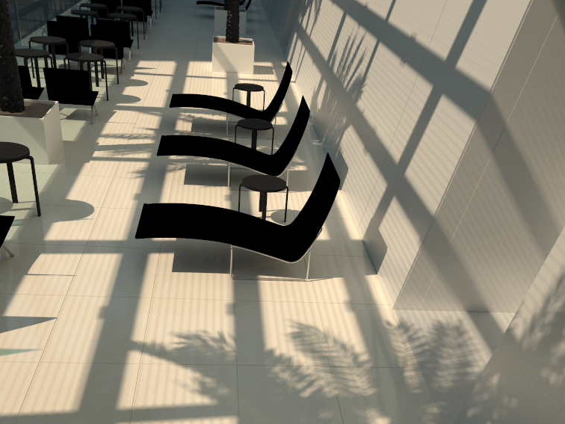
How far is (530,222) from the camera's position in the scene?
6.39 meters

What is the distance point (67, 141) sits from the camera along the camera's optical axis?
10838 millimetres

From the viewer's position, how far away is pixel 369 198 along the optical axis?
27.5ft

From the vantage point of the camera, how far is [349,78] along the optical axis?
11111 millimetres

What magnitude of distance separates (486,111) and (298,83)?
10.3m

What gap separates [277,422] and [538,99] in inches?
142

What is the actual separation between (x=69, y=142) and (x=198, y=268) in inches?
185

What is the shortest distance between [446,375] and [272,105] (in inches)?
303

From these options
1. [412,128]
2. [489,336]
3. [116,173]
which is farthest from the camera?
[116,173]

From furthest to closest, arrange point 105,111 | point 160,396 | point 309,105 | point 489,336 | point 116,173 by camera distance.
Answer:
point 309,105, point 105,111, point 116,173, point 489,336, point 160,396

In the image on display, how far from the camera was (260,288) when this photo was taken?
6856 mm

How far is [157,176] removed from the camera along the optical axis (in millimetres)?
9737

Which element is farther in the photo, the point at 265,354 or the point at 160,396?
the point at 265,354

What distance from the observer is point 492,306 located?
6727 millimetres

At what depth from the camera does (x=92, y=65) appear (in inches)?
637

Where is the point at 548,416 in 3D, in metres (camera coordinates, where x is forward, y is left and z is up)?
(3.76, -1.62, -1.22)

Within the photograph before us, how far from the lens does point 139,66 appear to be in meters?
16.5

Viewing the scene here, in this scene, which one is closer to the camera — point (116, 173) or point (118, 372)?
point (118, 372)

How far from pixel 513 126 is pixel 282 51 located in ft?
48.5

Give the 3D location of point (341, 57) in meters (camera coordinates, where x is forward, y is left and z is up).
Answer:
(12.13, -1.04, 2.64)

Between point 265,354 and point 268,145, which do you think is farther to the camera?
point 268,145

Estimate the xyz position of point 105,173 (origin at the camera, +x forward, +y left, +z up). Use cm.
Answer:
(964, 251, 51)

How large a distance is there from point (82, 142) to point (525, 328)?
8361 millimetres
